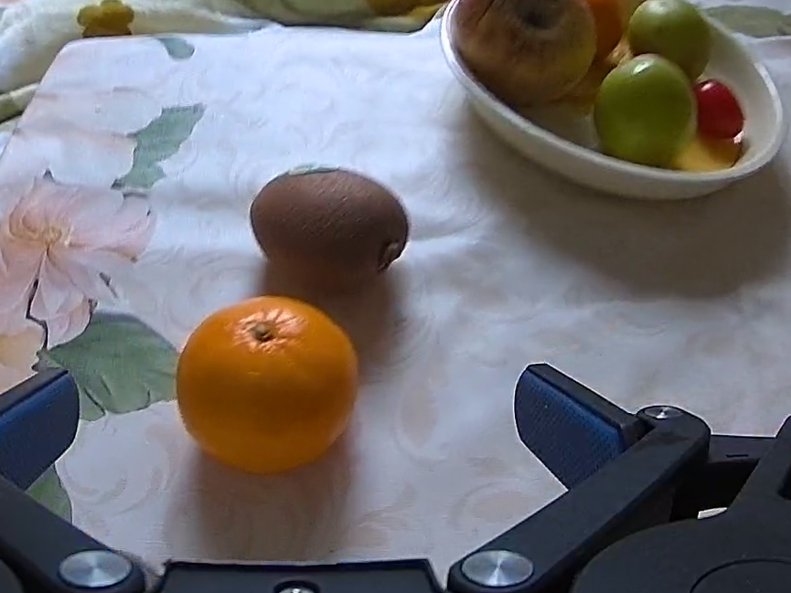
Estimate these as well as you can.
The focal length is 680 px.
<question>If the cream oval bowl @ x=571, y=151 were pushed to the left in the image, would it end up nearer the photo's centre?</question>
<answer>yes</answer>
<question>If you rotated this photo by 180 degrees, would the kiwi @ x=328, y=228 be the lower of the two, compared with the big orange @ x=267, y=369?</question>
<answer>yes</answer>
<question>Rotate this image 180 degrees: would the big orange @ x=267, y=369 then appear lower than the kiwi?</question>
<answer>no</answer>
